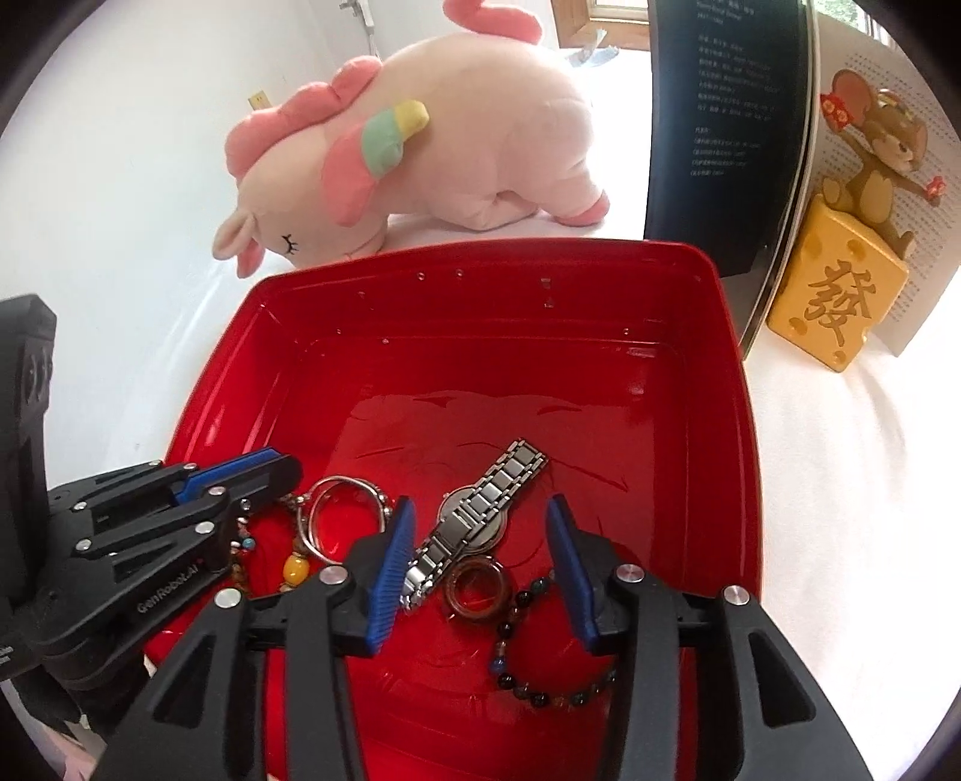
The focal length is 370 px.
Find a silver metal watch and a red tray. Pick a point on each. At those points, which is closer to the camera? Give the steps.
Silver metal watch: at (472, 521), depth ≈ 15.1 cm
Red tray: at (402, 370), depth ≈ 21.2 cm
Comparison: 15.1 < 21.2
Closer to the camera: silver metal watch
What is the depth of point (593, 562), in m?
0.081
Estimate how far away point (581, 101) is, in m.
0.164
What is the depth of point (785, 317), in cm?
15.4
